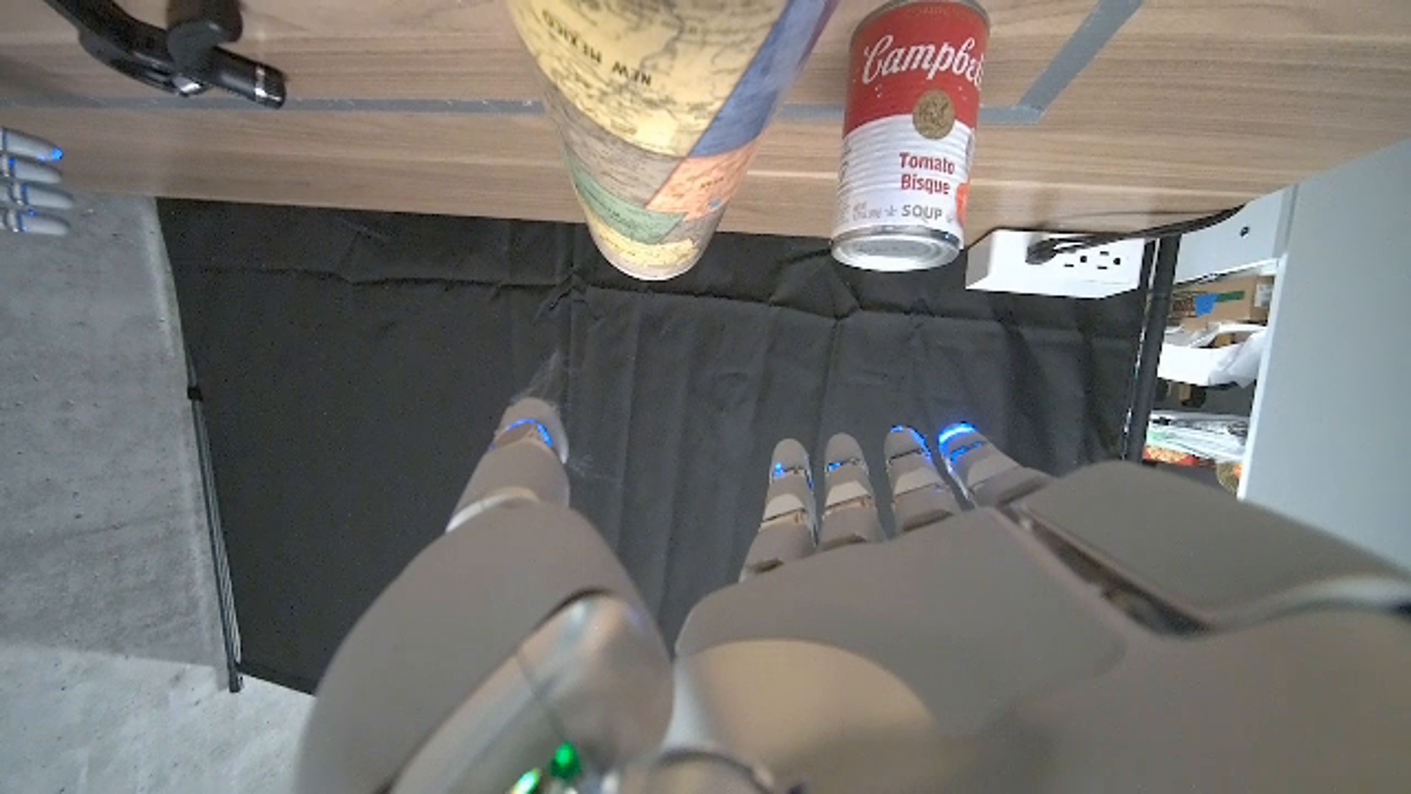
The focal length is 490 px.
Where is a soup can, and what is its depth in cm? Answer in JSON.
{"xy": [907, 133], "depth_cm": 22.8}
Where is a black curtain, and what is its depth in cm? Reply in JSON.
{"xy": [397, 376], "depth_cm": 83.6}
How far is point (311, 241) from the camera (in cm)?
81.8
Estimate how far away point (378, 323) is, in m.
0.825
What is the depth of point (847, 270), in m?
0.662
